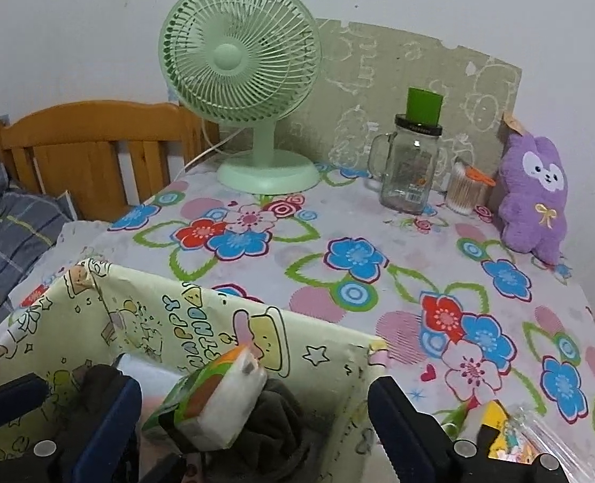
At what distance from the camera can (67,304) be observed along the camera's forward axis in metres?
0.168

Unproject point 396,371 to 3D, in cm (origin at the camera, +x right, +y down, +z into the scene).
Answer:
(8.5, 10.4, 24.9)

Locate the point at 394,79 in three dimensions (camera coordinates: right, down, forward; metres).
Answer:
(0.176, -0.289, 0.518)

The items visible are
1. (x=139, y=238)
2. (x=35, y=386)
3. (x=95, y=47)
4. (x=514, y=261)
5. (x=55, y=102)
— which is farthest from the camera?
(x=55, y=102)

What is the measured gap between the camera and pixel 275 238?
398mm

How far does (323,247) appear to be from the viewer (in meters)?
0.390

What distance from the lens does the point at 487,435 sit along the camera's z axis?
158mm

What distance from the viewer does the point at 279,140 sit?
639 millimetres

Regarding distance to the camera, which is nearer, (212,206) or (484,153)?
(212,206)

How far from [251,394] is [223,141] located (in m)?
0.598

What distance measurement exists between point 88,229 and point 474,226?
70.9 centimetres

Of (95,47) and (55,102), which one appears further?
(55,102)

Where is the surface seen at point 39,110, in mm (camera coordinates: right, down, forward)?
(-727, -428, 699)

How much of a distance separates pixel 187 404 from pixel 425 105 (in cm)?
45.3

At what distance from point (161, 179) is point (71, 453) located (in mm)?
751

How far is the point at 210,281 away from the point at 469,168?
43.6 cm

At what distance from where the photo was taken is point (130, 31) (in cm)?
56.3

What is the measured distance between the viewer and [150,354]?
0.206 meters

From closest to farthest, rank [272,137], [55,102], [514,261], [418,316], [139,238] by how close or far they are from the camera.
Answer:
[418,316] → [139,238] → [514,261] → [272,137] → [55,102]

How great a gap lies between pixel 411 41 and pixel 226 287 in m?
0.505

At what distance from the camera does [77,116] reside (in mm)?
679

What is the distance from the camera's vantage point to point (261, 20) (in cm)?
32.6

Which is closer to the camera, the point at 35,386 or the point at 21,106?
the point at 35,386
